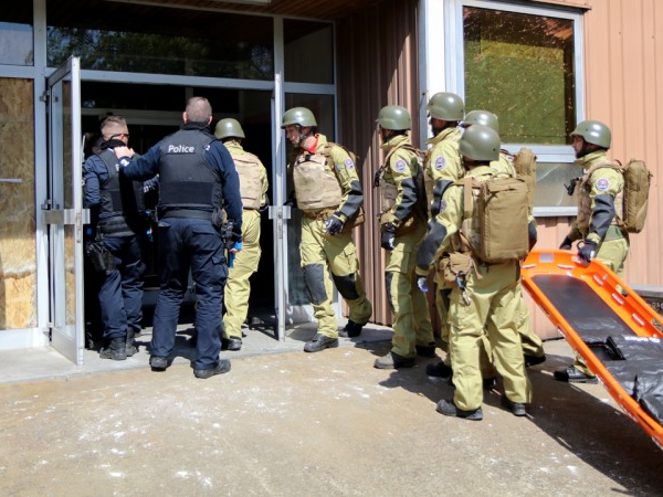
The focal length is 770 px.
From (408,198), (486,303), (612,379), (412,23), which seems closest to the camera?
(612,379)

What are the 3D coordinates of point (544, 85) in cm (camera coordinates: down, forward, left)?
(-168, 788, -219)

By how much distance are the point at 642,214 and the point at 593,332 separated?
67.3 inches

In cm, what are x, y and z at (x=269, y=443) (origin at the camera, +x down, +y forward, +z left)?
(117, 464, 38)

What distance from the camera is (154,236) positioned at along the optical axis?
720cm

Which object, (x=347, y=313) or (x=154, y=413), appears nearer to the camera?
(x=154, y=413)

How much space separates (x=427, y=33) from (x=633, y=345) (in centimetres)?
358

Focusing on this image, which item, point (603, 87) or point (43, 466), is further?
point (603, 87)

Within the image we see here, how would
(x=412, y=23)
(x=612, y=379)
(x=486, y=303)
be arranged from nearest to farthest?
(x=612, y=379) → (x=486, y=303) → (x=412, y=23)

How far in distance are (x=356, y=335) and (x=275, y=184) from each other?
1.63 metres

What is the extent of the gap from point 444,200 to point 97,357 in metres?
3.28

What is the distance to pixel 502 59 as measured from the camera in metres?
7.61

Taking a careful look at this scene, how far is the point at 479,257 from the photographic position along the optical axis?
197 inches

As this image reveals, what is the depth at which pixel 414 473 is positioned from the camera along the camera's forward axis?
4.28 meters

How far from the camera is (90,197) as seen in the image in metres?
6.33

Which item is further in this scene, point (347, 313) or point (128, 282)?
point (347, 313)

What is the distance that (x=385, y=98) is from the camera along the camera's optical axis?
7.65 metres

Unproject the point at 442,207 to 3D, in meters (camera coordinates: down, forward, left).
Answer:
(-0.27, 5.08, -0.73)

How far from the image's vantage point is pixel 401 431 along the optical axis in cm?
490

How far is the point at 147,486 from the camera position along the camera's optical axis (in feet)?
13.2

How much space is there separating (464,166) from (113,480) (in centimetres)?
296

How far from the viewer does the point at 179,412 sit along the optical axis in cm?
511

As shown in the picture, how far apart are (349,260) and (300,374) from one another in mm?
1306
